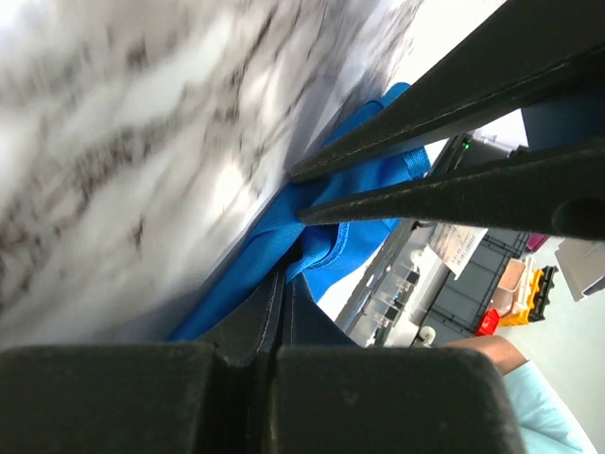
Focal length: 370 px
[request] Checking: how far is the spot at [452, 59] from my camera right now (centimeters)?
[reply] approx. 7.9 centimeters
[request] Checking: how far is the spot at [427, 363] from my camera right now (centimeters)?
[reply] approx. 3.3 centimeters
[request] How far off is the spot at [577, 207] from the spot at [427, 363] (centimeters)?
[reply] approx. 5.4 centimeters
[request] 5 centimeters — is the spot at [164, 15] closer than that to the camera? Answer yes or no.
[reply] no
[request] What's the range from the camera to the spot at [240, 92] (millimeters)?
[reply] approx. 86 millimeters
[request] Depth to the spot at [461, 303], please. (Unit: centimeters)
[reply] approx. 224.1 centimeters
